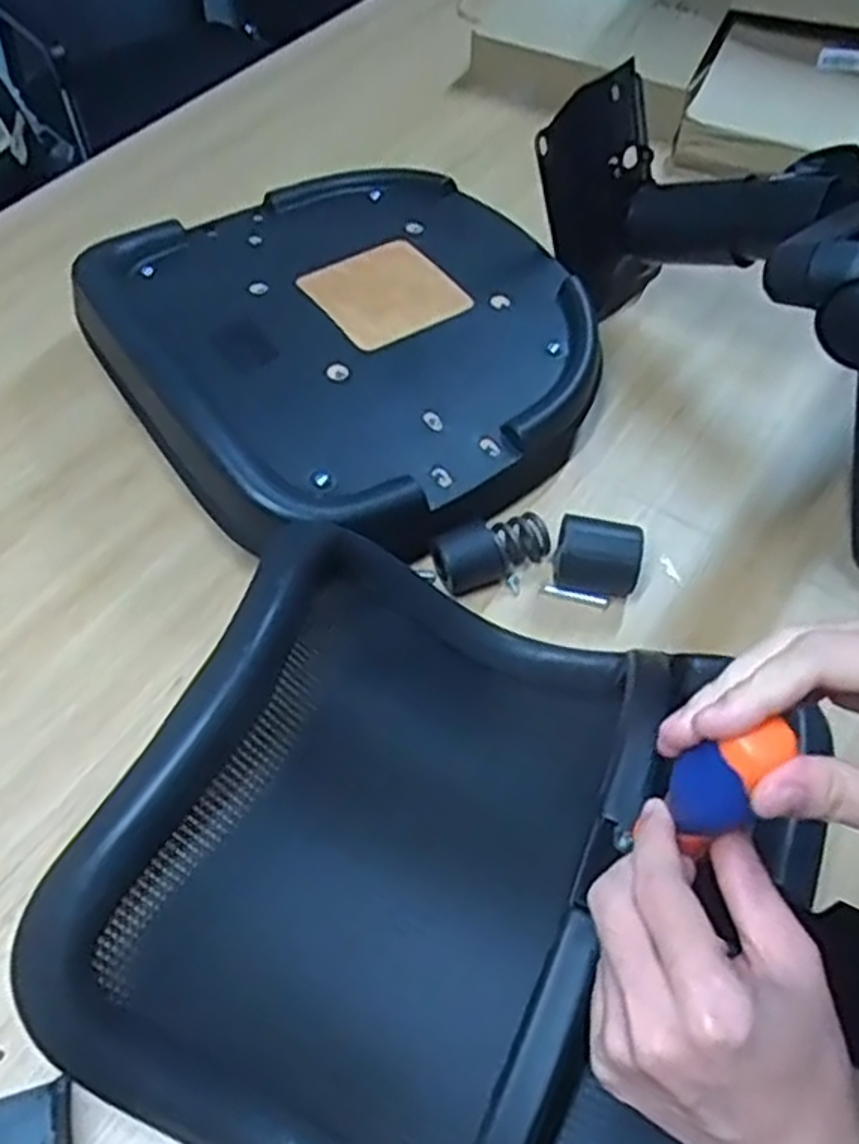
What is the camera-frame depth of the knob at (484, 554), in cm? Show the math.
Edge pixels: (436, 573), (549, 533)
Physical span parallel to the image plane ≈ 9.7 cm
Apparent span = √((549 - 436)² + (573 - 533)²) = 120 px
Focal length ≈ 920 px
Depth = focal length × physical span / apparent span = 920 × 9.7 / 120 = 74.4 cm
